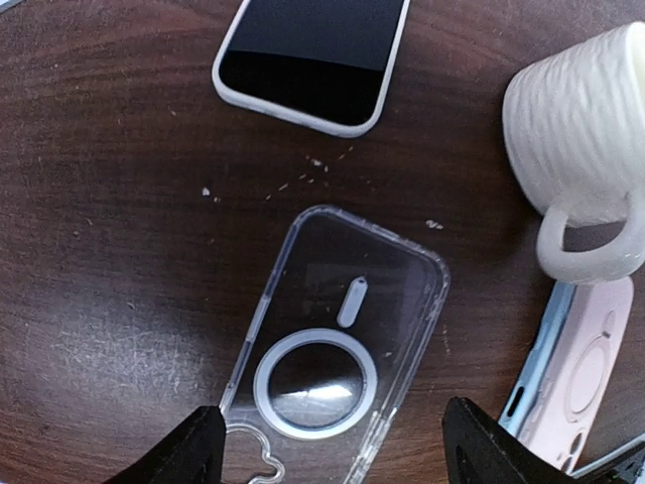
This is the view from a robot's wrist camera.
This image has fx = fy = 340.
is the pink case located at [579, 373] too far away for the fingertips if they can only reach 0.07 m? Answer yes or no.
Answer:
Yes
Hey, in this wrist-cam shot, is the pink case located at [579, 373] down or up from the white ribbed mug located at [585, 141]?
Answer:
Down
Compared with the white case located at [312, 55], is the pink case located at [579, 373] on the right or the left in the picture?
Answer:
Right
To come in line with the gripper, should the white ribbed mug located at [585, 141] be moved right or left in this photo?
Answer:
Left
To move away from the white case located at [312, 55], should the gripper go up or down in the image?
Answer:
Down
